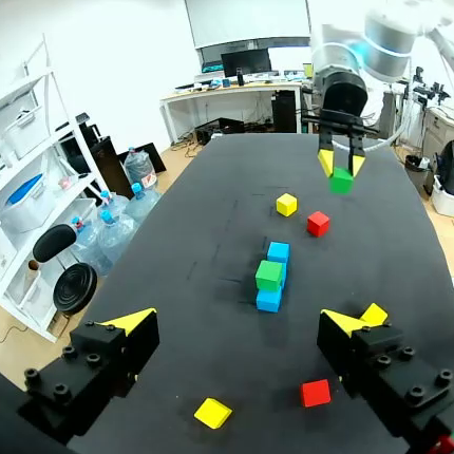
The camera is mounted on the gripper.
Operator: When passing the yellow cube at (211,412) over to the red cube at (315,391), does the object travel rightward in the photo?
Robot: yes
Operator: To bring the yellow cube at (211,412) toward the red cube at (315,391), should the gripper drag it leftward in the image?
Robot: no
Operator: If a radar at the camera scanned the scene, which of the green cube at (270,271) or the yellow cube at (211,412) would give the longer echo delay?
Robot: the green cube
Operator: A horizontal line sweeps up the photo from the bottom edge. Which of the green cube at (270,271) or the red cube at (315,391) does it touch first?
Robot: the red cube
